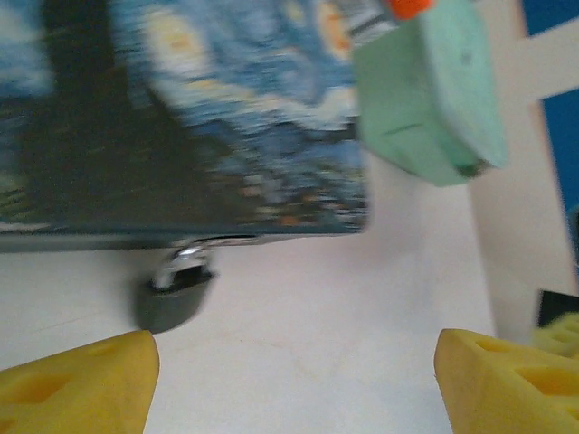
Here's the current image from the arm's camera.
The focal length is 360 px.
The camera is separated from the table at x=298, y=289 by 249 mm.
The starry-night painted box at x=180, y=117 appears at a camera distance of 109 mm.
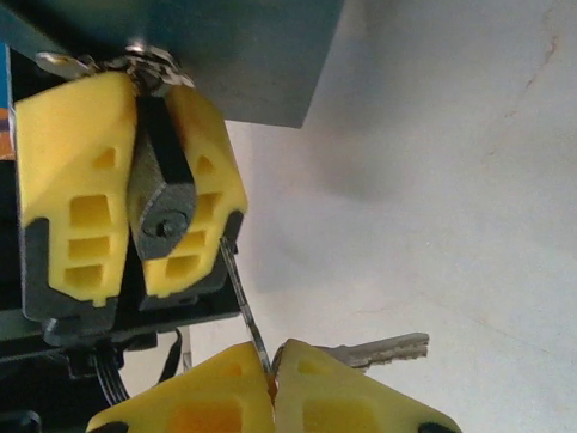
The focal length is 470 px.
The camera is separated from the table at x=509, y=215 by 133 mm.
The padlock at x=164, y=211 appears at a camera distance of 106 mm.
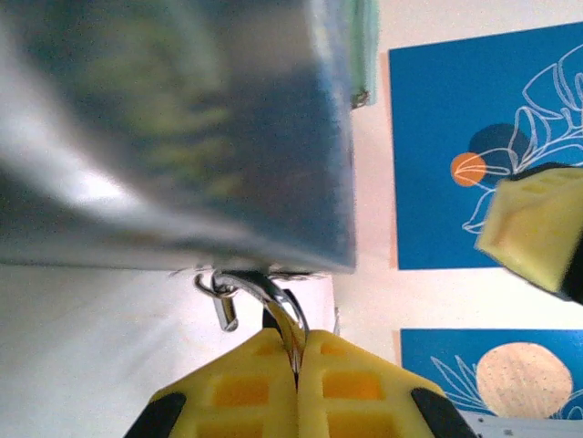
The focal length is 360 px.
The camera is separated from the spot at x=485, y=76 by 622 mm.
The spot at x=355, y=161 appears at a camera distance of 688 mm.
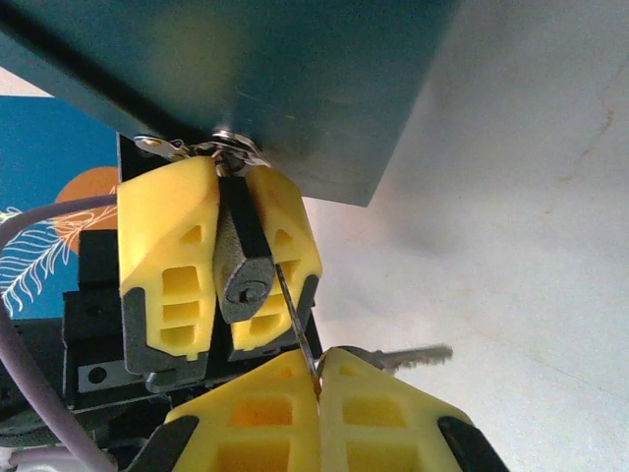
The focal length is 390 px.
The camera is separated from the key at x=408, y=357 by 215 mm.
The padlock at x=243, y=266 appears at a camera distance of 93 mm.
